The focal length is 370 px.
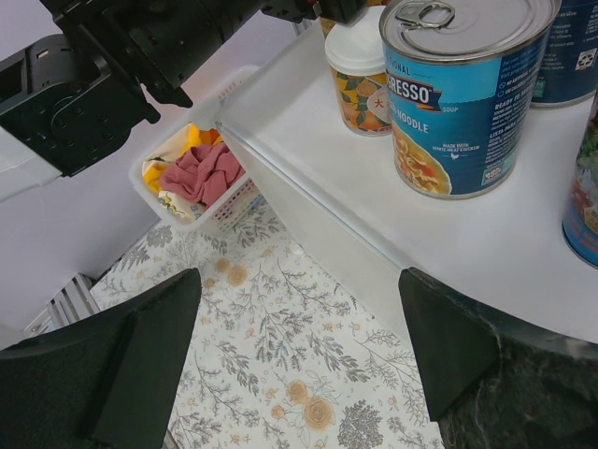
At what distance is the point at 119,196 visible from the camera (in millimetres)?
752

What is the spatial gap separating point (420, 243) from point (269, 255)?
42.4 centimetres

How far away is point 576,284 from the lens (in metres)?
0.201

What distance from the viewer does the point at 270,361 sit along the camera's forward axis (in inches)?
21.58

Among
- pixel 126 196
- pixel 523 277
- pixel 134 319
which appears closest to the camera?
pixel 134 319

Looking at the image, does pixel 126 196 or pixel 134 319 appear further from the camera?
pixel 126 196

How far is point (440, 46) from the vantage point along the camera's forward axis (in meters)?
0.177

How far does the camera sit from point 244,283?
24.81 inches

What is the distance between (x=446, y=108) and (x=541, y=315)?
12.4cm

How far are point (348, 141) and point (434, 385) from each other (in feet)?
0.751

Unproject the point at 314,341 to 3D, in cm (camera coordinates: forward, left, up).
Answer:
(54.1, -1.8, -16.7)

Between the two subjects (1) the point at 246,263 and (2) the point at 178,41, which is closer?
(2) the point at 178,41

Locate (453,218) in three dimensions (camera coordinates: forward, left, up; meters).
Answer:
(0.244, -0.101, 0.007)

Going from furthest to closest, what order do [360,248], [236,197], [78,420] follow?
[236,197]
[360,248]
[78,420]

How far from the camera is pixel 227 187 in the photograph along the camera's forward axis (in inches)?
23.86

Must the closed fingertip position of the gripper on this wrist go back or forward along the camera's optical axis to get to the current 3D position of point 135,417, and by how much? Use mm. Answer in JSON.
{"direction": "back", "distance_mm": 58}

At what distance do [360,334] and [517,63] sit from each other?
1.390 ft

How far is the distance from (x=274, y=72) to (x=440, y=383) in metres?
0.342

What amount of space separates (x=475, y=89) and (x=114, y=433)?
19.7 cm

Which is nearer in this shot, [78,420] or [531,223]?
[78,420]

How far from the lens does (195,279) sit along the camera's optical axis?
144 mm

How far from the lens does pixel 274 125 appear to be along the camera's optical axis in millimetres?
339

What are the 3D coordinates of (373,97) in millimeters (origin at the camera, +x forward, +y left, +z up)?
(268, -52, 96)

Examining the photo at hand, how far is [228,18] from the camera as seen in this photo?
236 mm

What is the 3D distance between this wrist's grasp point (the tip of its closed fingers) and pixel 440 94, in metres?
0.117

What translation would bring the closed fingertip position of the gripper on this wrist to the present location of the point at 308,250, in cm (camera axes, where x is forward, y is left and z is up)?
(42.6, -1.1, -1.5)

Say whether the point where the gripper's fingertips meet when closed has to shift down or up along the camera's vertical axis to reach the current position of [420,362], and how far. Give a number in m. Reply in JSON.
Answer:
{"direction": "down", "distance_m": 0.027}
